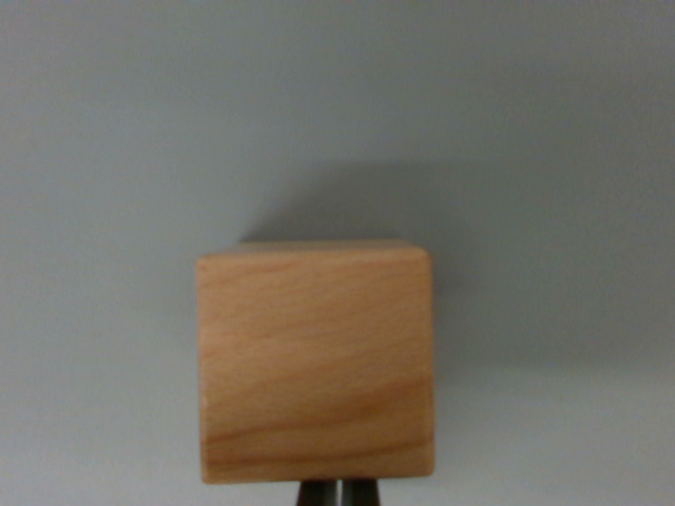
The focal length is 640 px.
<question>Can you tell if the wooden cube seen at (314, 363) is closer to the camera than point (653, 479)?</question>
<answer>yes</answer>
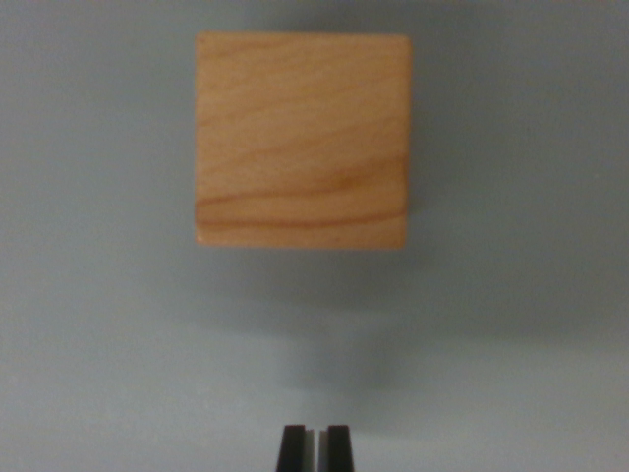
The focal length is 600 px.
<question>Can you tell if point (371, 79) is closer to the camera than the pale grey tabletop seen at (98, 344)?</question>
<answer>yes</answer>
